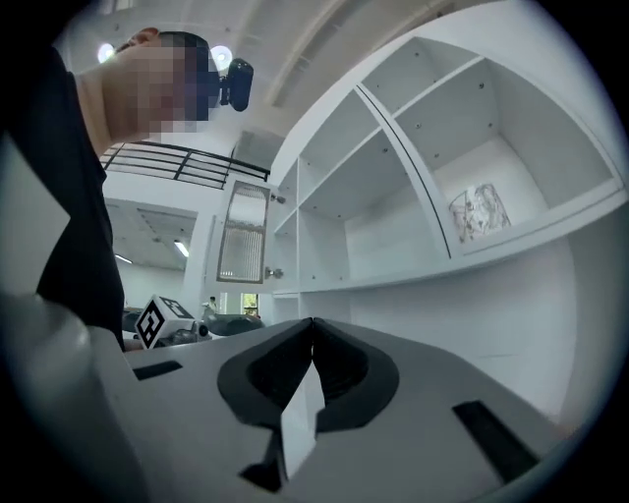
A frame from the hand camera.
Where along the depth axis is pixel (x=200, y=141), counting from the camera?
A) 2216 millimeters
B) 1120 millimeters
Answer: A)
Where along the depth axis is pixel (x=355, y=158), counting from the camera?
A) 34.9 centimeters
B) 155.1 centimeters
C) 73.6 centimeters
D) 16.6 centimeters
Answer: A)
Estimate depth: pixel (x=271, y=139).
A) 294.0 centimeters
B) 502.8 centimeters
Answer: A)
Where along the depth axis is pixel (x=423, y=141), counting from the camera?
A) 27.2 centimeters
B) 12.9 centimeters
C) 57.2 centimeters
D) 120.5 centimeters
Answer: A)
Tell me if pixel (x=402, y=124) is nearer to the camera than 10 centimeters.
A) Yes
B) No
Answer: B)
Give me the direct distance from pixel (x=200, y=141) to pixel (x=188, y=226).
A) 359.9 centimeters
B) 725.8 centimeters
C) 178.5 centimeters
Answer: C)
